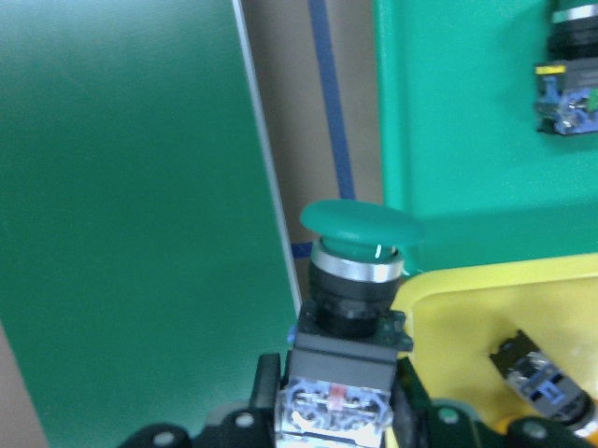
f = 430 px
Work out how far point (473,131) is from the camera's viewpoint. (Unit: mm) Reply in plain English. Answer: From where the picture was taken, point (473,131) is about 261 millimeters away.
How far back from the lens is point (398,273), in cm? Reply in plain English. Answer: From the lens, point (398,273) is about 13.8 centimeters away.
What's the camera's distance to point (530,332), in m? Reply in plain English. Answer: Point (530,332) lies at roughly 0.296 meters from the camera.
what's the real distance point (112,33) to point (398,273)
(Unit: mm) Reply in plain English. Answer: Point (112,33) and point (398,273) sit about 157 millimeters from each other.
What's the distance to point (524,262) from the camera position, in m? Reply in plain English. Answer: The camera sees point (524,262) at a depth of 0.255 meters.
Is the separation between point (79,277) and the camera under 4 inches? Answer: No
